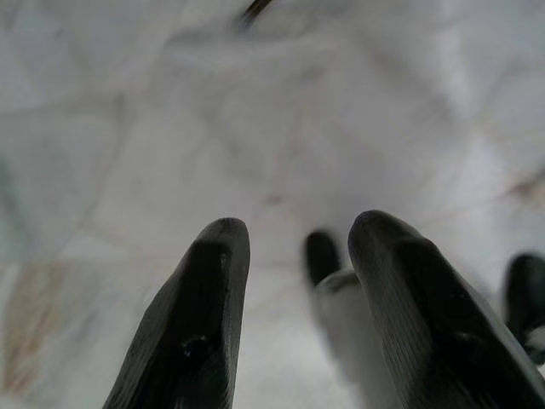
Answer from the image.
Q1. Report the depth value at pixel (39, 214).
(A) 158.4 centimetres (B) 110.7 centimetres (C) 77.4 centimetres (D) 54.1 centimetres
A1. C

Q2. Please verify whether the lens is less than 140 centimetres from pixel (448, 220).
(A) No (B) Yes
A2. B

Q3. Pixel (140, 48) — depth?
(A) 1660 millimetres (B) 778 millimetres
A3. B

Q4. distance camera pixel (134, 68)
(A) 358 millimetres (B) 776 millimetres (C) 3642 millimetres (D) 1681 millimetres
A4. B

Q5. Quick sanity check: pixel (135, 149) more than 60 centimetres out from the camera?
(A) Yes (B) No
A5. A

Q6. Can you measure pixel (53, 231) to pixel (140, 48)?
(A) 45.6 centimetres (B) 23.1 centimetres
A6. A

